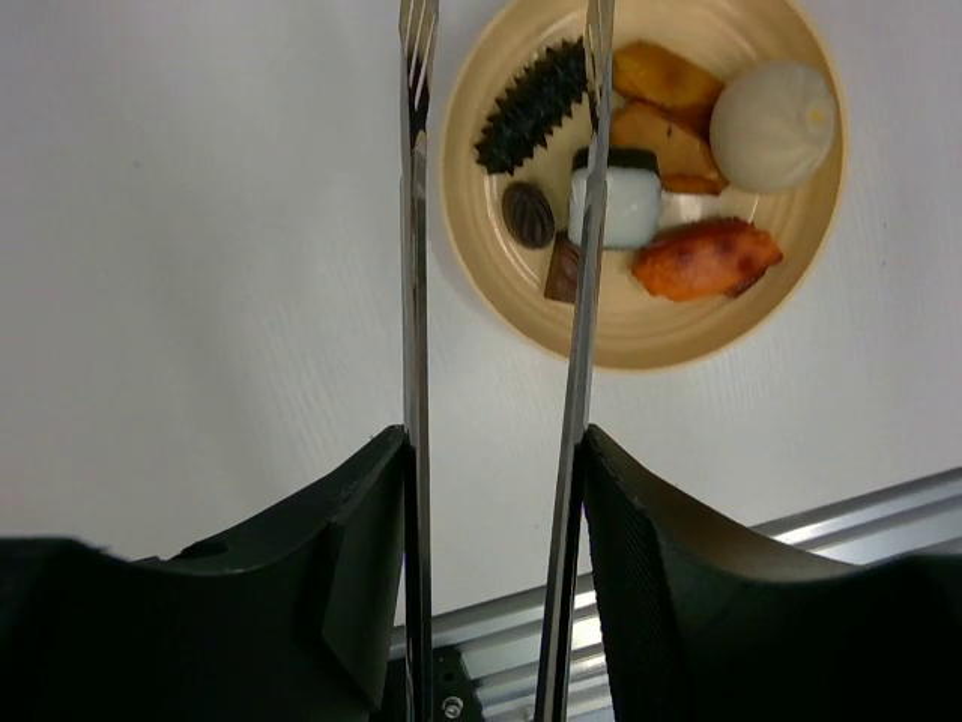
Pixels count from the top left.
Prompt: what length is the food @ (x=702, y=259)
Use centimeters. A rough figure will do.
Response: 8 centimeters

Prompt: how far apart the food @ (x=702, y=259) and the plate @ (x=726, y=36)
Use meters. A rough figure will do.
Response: 0.11 meters

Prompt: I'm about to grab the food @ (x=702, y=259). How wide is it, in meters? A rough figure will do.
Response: 0.04 meters

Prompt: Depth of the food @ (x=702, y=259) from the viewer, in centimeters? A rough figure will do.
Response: 30 centimeters

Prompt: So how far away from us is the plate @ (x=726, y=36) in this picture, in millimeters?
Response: 285 millimeters

